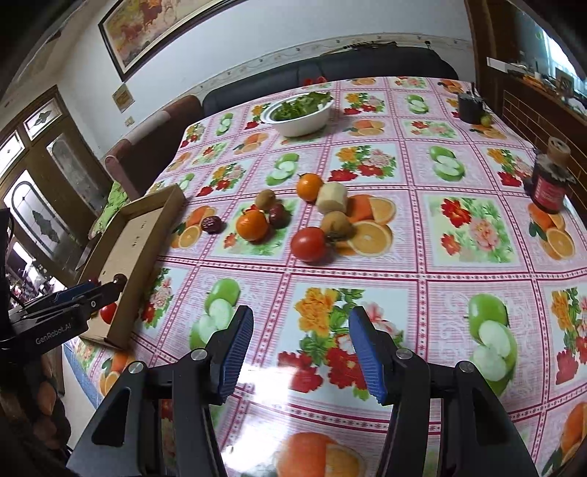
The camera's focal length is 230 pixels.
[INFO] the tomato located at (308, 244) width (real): 1.3 in
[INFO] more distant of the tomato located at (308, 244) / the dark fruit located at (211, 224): The dark fruit
